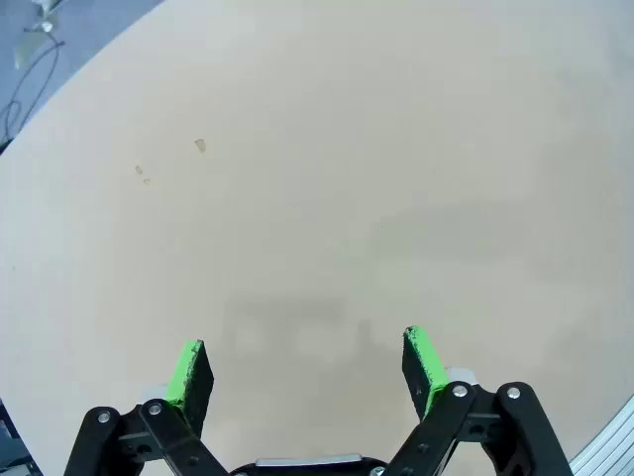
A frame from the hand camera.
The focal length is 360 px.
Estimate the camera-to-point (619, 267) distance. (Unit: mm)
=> 233
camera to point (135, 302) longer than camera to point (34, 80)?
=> No
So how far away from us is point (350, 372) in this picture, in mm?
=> 245
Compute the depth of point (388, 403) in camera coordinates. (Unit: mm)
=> 240
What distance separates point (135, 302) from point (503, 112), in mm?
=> 340
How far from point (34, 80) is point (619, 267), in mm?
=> 2425
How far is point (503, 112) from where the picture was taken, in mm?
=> 255
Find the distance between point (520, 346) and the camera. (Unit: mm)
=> 235
